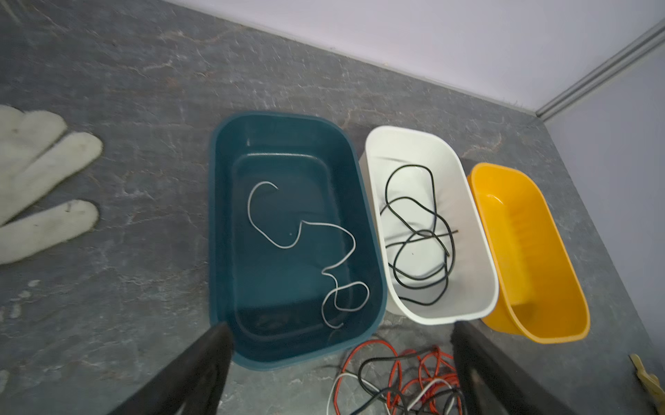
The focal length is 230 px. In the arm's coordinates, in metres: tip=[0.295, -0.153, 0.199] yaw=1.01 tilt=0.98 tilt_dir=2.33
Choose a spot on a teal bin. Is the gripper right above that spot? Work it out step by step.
Teal bin: pixel (268, 284)
Spot straight below the gripper: (274, 334)
Gap right in the picture ≈ -0.012 m
Gap up in the picture ≈ 0.047 m
Picture right, in the arm's axes = (cos(yaw), sin(yaw)) = (cos(1.01), sin(1.01)) = (0.532, 0.847)
Picture up, in the arm's axes = (-sin(yaw), cos(yaw)) = (-0.847, 0.532)
Move = gap right · picture right + gap up · picture up = -0.012 · (0.532, 0.847) + 0.047 · (-0.847, 0.532) = (-0.046, 0.015) m
New position = tip + move = (0.295, -0.153) + (-0.046, 0.015) = (0.249, -0.138) m
Distance to move = √((-0.046)² + 0.015²) = 0.048 m
Lined up (within 0.02 m)? 0.048 ≥ 0.02, so no
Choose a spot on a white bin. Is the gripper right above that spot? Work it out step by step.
White bin: pixel (396, 146)
Spot straight below the gripper: (274, 334)
Gap right in the picture ≈ 0.153 m
Gap up in the picture ≈ 0.244 m
Picture right, in the arm's axes = (cos(yaw), sin(yaw)) = (cos(1.01), sin(1.01)) = (0.532, 0.847)
Picture up, in the arm's axes = (-sin(yaw), cos(yaw)) = (-0.847, 0.532)
Move = gap right · picture right + gap up · picture up = 0.153 · (0.532, 0.847) + 0.244 · (-0.847, 0.532) = (-0.125, 0.259) m
New position = tip + move = (0.295, -0.153) + (-0.125, 0.259) = (0.170, 0.106) m
Distance to move = √((-0.125)² + 0.259²) = 0.288 m
Lined up (within 0.02 m)? 0.288 ≥ 0.02, so no
